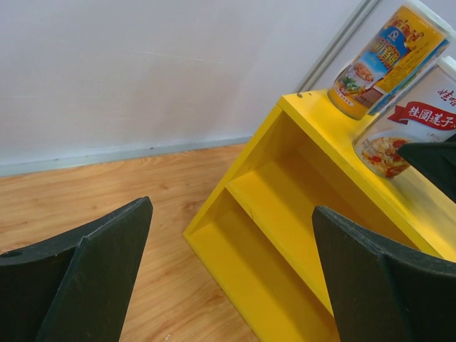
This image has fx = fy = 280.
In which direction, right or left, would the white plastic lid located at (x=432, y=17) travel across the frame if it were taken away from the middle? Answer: Right.
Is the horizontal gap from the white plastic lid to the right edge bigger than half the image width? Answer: No.
